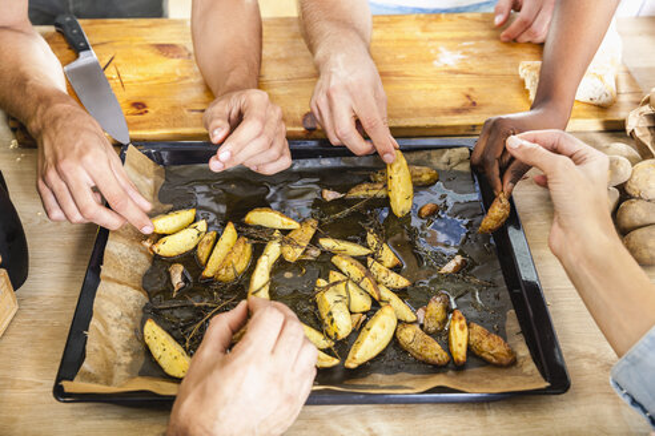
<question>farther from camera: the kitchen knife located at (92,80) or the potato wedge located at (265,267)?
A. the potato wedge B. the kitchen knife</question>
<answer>B.</answer>
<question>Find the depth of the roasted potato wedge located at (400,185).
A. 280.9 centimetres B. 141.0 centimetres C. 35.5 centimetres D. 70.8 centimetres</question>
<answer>D.</answer>
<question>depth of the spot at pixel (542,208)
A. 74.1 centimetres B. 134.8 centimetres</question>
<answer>A.</answer>
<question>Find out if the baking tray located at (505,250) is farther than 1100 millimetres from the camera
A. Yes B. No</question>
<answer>B.</answer>
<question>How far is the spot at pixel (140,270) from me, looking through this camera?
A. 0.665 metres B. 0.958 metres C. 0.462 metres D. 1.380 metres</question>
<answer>A.</answer>
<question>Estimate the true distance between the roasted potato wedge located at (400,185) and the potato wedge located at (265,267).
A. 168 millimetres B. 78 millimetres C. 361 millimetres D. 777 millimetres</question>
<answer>A.</answer>
